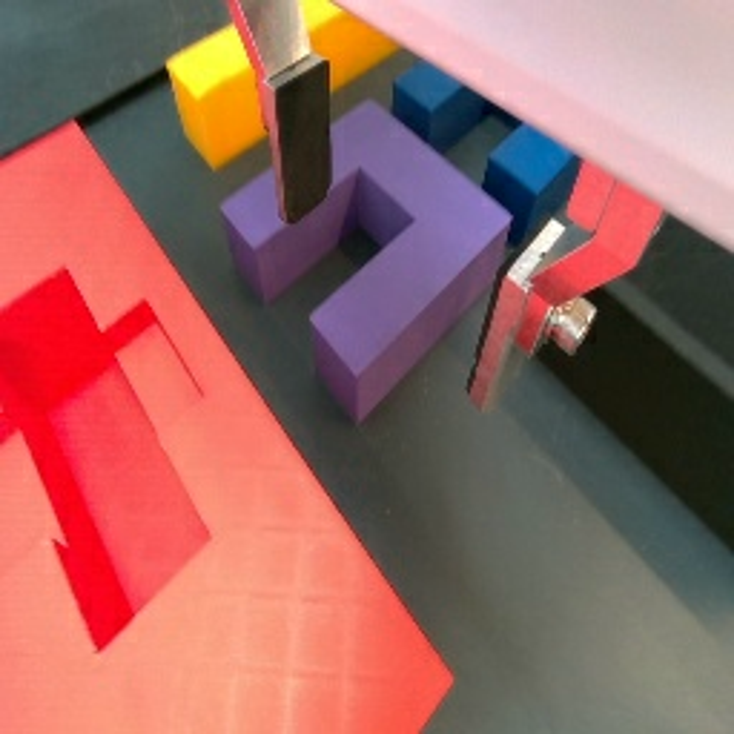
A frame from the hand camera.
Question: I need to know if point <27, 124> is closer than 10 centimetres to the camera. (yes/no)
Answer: no

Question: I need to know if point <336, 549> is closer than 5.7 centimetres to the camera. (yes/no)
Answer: no

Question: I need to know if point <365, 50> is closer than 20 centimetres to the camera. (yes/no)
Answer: no

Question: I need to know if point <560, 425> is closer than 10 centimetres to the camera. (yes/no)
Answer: no

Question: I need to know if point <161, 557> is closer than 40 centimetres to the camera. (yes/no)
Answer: yes

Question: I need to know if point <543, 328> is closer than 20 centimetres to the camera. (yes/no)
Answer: yes

